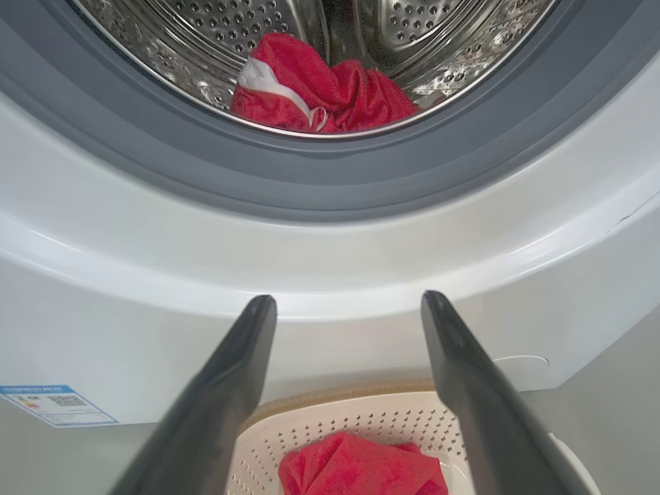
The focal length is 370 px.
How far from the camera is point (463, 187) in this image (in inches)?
8.36

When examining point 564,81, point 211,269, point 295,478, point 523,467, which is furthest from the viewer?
point 295,478

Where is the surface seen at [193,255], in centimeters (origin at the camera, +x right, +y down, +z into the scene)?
(-8.7, 0.5, 24.4)

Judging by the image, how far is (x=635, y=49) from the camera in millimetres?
153

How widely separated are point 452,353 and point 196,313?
22.7cm

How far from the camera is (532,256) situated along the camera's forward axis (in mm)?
254

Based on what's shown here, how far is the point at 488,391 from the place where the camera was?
6.5 centimetres

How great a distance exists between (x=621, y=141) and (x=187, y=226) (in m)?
0.26

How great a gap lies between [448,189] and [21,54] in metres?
0.23

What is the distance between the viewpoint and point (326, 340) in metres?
0.30

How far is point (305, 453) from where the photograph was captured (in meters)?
0.36

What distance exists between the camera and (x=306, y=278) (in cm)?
26.8

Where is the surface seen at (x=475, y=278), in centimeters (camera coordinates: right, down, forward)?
(11.0, 2.4, 27.0)

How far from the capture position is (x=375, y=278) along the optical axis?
0.897 feet

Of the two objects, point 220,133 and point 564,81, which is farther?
point 220,133

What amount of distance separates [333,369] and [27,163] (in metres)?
0.26

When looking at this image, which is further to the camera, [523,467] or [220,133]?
[220,133]

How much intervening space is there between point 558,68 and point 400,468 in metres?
0.35

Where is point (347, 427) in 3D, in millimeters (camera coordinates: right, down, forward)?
(18, 178, 365)

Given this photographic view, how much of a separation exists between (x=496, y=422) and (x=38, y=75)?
23.6 cm

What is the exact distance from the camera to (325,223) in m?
0.23

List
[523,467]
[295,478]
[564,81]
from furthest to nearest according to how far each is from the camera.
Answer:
[295,478] → [564,81] → [523,467]

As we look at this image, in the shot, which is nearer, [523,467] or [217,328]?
[523,467]
